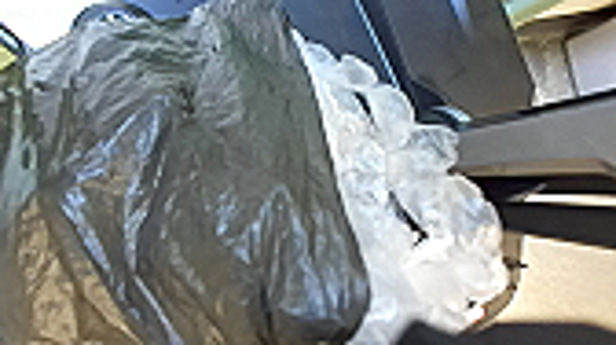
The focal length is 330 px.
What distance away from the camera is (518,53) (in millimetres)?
542

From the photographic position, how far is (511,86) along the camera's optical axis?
0.529 meters

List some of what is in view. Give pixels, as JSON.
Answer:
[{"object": "dark bag", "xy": [269, 207]}]

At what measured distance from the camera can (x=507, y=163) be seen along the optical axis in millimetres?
177

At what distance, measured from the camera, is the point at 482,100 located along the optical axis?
0.508 meters

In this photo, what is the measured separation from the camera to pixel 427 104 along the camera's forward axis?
0.484 m

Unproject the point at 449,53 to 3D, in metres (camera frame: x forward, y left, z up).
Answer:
(0.504, -0.214, 0.181)

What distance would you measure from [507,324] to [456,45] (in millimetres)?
522

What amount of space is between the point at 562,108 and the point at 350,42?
0.359 m

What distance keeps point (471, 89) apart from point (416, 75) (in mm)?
95

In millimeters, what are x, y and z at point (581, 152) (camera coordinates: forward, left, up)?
(175, -144, 11)

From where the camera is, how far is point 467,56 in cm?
51.2

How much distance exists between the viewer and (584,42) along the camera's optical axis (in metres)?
1.046

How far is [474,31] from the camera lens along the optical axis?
0.522 m

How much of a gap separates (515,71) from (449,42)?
12.7cm
